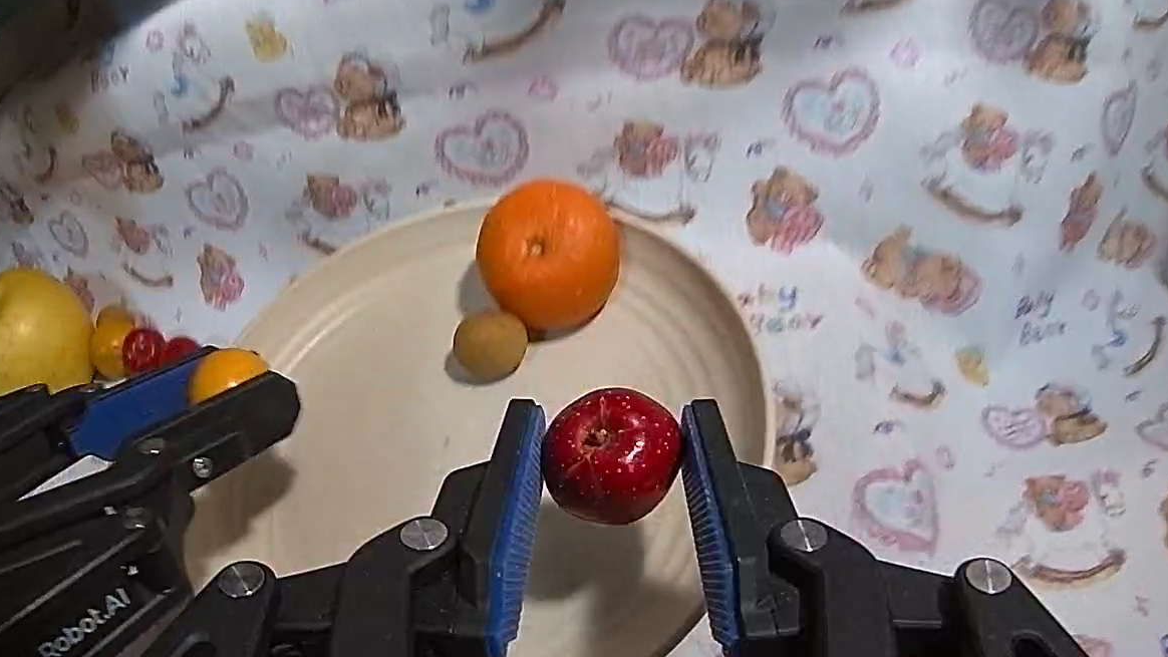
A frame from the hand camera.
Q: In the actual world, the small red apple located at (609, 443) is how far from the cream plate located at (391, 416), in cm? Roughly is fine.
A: 12 cm
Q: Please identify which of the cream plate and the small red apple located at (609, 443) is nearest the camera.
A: The small red apple
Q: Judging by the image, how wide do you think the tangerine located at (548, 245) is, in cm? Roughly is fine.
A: 5 cm
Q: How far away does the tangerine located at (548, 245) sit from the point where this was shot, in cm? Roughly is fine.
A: 20 cm
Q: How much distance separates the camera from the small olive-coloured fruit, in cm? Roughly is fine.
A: 19 cm
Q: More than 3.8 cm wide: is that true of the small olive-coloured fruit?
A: No
